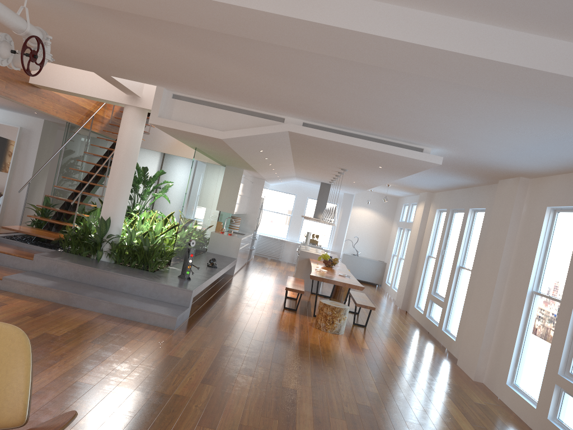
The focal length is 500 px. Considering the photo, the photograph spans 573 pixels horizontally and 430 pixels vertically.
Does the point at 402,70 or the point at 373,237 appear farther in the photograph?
the point at 373,237

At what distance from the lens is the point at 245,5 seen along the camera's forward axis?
2.60 metres

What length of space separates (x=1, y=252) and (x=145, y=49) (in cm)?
374

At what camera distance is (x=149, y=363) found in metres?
4.50

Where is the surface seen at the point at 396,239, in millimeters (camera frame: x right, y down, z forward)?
(3133, 694, 14140)

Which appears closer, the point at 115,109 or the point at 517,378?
the point at 517,378

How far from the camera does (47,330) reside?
187 inches

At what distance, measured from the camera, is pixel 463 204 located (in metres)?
8.82

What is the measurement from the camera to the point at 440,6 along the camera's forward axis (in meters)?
2.48

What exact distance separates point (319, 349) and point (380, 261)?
886 cm

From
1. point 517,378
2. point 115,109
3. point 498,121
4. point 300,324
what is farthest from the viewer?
point 115,109

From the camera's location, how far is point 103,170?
8.80 m

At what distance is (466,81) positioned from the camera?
2980 millimetres

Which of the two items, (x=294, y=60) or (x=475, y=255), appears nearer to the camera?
(x=294, y=60)

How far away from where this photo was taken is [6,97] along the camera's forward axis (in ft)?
21.5

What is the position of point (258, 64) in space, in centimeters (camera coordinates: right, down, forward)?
(-22, -119, 391)

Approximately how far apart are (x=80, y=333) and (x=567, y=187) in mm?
5333

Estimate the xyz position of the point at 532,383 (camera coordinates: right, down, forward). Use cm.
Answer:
(267, 183, 539)

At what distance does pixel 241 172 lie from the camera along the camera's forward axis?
34.8ft

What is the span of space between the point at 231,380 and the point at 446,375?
3225mm

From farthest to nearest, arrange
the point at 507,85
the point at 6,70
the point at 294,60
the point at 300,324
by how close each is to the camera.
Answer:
1. the point at 300,324
2. the point at 6,70
3. the point at 294,60
4. the point at 507,85

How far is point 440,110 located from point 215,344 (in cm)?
341

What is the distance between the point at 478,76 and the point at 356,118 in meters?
2.28
